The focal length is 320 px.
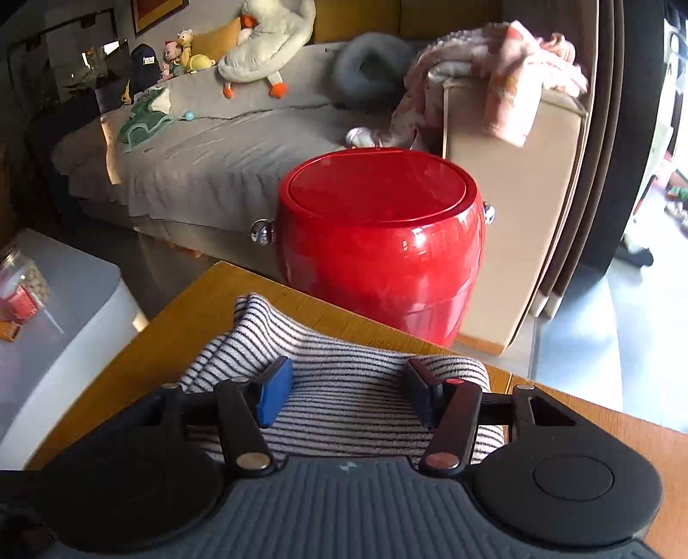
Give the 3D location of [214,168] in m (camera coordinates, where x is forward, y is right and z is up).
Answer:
(0.775, -0.364, 0.335)

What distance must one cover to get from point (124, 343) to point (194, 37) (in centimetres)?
182.1

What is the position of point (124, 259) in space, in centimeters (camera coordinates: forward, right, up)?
(122.5, -104.0, 15.0)

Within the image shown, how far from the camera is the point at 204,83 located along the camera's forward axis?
1.261 meters

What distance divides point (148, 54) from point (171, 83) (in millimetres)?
408

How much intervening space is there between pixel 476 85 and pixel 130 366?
0.561 m

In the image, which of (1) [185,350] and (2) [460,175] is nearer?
(1) [185,350]

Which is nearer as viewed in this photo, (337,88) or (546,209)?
(546,209)

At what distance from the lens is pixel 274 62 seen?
1.024 metres

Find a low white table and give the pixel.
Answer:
(64, 301)

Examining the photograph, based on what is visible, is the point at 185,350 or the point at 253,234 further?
the point at 253,234

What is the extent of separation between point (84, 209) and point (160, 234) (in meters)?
0.988

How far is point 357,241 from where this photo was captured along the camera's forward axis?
275 mm

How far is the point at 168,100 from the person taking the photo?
1396 mm

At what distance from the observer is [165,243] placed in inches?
49.53

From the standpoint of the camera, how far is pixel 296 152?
27.73 inches

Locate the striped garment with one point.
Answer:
[344, 387]

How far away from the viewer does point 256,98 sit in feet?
3.891

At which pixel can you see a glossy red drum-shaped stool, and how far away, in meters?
(379,241), 0.273 meters

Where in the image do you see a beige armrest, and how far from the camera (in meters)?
(508,194), 0.470 meters

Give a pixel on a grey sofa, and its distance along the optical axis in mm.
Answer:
(193, 164), 819 mm

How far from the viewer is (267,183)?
70.7 centimetres
